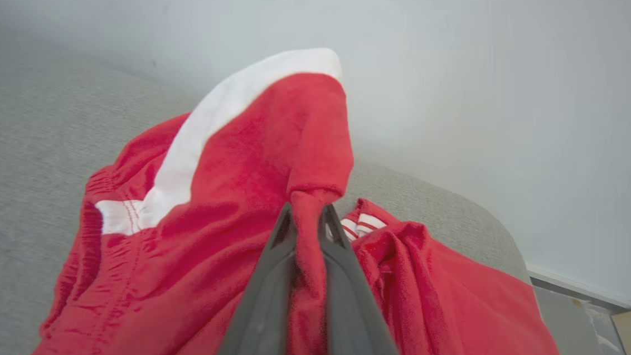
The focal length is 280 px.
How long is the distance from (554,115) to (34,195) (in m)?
0.572

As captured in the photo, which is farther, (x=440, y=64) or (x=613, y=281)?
(x=613, y=281)

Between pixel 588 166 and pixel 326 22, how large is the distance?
1.603 feet

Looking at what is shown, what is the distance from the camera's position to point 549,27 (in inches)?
11.88

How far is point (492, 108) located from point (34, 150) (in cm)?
49.9

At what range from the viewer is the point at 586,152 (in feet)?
1.376

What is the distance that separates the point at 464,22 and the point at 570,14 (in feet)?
0.375

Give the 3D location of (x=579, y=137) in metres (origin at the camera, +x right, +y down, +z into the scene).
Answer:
(0.405, -0.061, 0.402)

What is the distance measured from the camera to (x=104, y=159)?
19.3 cm

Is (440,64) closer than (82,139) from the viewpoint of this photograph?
No

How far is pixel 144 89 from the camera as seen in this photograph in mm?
253

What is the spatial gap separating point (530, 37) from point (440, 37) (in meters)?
0.105

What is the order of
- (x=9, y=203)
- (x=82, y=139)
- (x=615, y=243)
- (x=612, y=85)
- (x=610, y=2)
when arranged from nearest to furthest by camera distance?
(x=9, y=203), (x=82, y=139), (x=610, y=2), (x=612, y=85), (x=615, y=243)

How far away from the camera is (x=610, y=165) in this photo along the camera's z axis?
1.412 ft

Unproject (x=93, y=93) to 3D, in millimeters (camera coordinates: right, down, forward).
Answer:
(-189, -71, 227)

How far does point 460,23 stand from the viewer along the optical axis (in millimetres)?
314

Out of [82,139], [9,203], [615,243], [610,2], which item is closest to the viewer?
[9,203]

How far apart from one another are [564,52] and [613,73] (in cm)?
7.8

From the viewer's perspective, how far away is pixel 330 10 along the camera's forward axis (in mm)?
322

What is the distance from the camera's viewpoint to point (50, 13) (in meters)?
0.362

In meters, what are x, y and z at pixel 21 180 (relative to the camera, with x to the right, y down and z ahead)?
(-0.184, 0.002, 0.163)

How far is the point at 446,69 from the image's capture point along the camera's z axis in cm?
35.7
